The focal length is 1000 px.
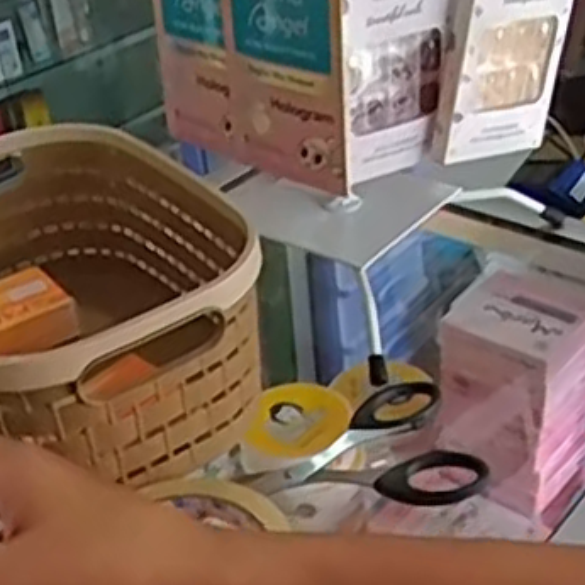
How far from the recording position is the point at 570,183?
1.085 meters

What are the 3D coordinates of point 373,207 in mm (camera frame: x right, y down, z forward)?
(48, -50, 594)

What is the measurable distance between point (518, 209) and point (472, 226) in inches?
1.49

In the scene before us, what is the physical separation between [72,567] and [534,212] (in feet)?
1.296

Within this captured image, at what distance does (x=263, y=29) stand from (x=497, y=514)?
37.2cm

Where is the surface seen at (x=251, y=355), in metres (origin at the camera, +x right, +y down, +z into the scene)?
(-0.019, 0.029, 0.457)

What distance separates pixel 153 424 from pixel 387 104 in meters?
0.198

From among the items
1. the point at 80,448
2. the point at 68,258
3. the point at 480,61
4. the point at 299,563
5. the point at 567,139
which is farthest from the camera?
the point at 567,139

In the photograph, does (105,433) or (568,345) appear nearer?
(105,433)

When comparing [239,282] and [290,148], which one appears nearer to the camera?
[239,282]

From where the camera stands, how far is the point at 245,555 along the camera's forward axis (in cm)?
30.9

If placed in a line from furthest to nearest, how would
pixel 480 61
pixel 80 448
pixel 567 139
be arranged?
pixel 567 139, pixel 480 61, pixel 80 448

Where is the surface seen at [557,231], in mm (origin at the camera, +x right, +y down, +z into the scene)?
(161, -37, 610)

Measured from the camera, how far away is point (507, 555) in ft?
1.044

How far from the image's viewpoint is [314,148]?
49.2 centimetres

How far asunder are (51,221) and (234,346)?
203 millimetres

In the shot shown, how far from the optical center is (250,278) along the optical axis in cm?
43.8

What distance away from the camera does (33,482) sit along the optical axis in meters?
0.326

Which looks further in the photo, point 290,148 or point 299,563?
point 290,148

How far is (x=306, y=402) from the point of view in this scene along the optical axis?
0.718m

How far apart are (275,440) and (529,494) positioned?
17.3 cm

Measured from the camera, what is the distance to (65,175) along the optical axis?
22.78 inches

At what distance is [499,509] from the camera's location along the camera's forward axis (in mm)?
674
